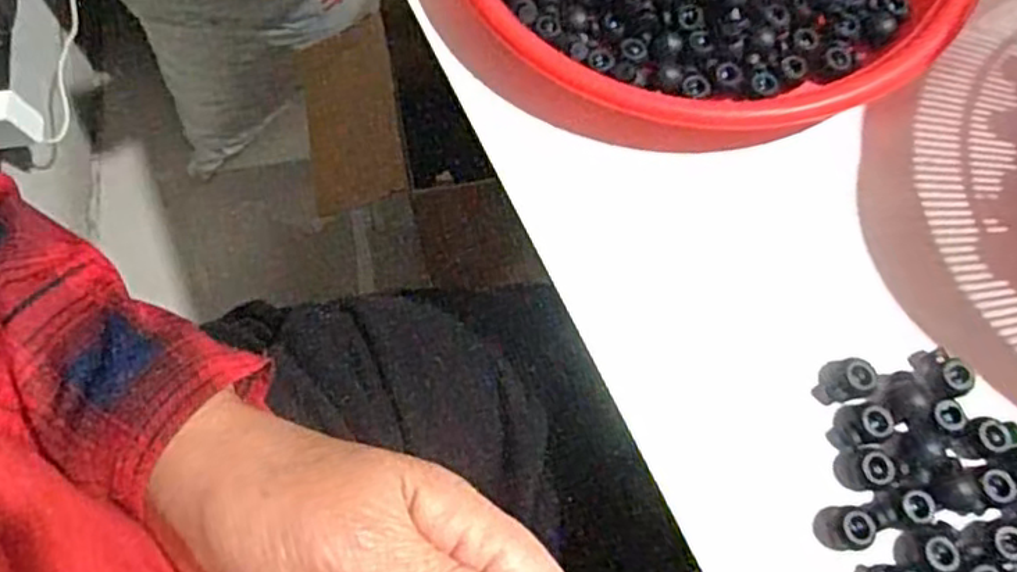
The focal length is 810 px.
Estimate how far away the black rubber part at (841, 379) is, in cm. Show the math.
Opposite edges: (812, 391), (879, 378)
True size ≈ 2.7 cm
Size in the image = √((879 - 812)² + (391 - 378)²) = 68 px
Distance = focal length · true size / size in the image = 810 · 2.7 / 68 = 32.2 cm
